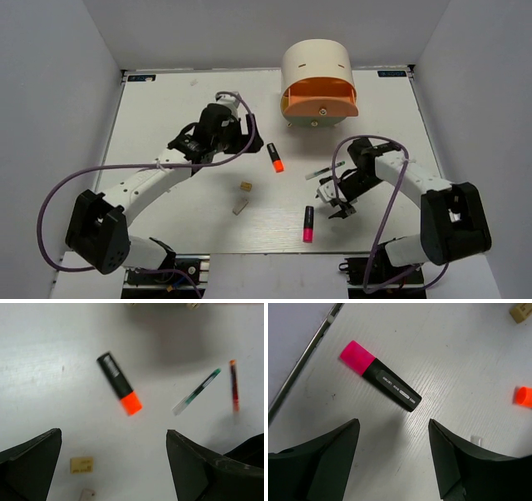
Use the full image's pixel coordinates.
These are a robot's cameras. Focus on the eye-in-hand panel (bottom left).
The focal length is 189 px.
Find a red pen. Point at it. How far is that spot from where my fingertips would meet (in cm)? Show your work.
Where the fingertips would meet: pixel (112, 433), depth ≈ 14.9 cm
Red pen: pixel (233, 386), depth ≈ 41.0 cm
Forward = object depth - fingertip depth = 41.0 - 14.9 = 26.1 cm
Right of the fingertips ≈ 25.6 cm
Down from the fingertips ≈ -7.3 cm
Distance = √(forward² + right² + down²) = √(26.1² + 25.6² + (-7.3)²) = 37.3 cm
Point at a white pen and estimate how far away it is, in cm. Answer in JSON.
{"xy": [195, 391], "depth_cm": 36.7}
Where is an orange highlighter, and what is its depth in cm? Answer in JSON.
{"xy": [119, 384], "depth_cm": 29.5}
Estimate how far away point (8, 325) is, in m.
0.248
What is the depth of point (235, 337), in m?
0.413
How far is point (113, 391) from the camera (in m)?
0.307
